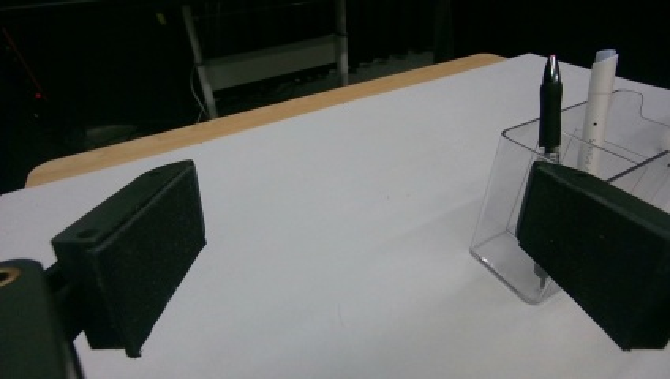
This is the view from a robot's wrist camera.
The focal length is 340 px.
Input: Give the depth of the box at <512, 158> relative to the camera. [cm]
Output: It's roughly 19.9cm from the lens.
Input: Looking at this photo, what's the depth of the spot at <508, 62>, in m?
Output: 0.602m or so.
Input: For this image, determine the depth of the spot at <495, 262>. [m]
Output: Roughly 0.244m.
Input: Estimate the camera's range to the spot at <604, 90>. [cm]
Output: About 22.1cm.
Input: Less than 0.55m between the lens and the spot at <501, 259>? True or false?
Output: True.
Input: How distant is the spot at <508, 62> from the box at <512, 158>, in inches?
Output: Straight line: 19.6in.
